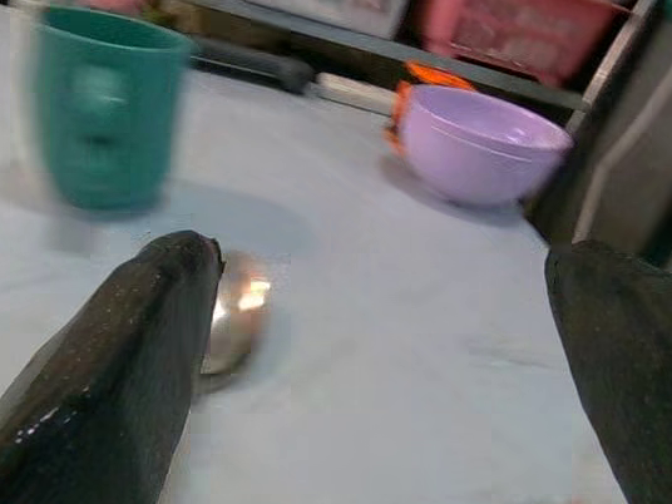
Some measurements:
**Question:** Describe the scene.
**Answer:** A pale tabletop holds a teal cup, a purple bowl and a shiny metal utensil partly hidden by a dark gripper finger. Behind them is a shelf with containers, including a pinkish-red one, and something orange sits by the bowl. The picture is somewhat blurry.

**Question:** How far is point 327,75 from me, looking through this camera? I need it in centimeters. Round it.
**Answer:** 65 cm

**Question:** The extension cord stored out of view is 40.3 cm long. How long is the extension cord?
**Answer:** The extension cord is 40.3 cm long.

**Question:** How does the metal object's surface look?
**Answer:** It looks smooth and shiny, with bright reflections on it.

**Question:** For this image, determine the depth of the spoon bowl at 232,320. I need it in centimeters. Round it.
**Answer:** 20 cm

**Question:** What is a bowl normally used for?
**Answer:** A bowl is normally used for holding, mixing or serving food.

